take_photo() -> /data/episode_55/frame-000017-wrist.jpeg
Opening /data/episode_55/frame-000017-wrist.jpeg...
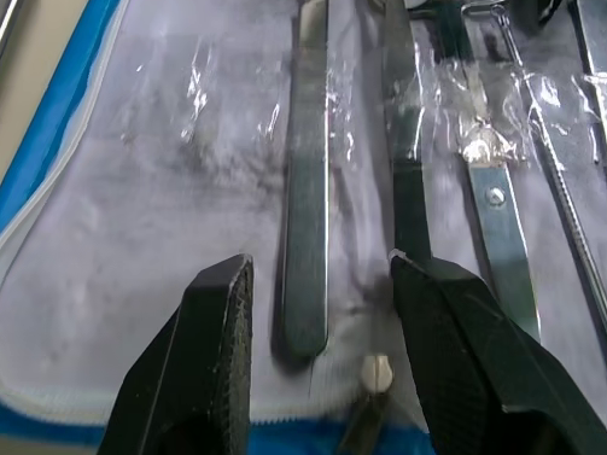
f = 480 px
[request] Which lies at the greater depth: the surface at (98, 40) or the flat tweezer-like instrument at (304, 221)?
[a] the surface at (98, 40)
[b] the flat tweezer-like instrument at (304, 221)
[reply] [a] the surface at (98, 40)
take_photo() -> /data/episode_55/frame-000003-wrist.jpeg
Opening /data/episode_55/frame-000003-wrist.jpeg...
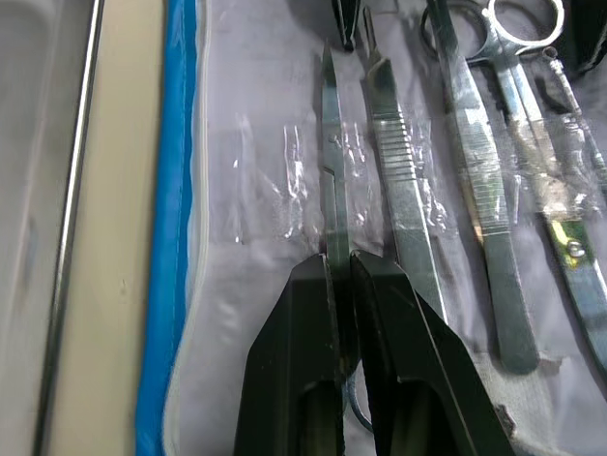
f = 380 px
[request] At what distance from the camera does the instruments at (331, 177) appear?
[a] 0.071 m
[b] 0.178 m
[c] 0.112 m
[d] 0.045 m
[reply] [c] 0.112 m
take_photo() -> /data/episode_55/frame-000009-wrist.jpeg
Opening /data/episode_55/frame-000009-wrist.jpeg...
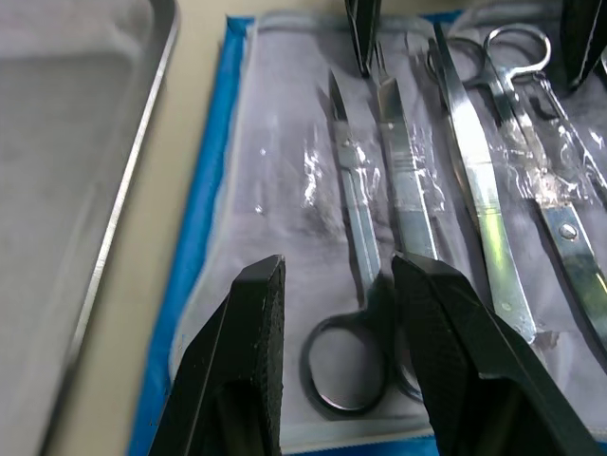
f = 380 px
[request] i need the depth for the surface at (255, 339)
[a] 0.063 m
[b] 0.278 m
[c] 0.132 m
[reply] [a] 0.063 m
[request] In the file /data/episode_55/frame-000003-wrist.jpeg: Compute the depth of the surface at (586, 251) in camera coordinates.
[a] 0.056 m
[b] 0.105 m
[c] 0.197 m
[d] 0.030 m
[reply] [b] 0.105 m
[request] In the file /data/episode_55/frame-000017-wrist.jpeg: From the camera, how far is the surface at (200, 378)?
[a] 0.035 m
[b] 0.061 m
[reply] [b] 0.061 m
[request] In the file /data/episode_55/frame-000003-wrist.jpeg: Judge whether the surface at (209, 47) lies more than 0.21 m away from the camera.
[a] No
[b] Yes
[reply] [a] No
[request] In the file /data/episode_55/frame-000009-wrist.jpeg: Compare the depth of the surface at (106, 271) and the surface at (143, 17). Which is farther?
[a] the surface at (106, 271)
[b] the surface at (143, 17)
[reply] [b] the surface at (143, 17)
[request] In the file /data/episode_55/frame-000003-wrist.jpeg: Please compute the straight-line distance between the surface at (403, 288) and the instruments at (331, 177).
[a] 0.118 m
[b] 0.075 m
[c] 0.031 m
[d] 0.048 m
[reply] [d] 0.048 m
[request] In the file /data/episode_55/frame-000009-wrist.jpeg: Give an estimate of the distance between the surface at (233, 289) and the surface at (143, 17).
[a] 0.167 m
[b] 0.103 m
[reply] [a] 0.167 m
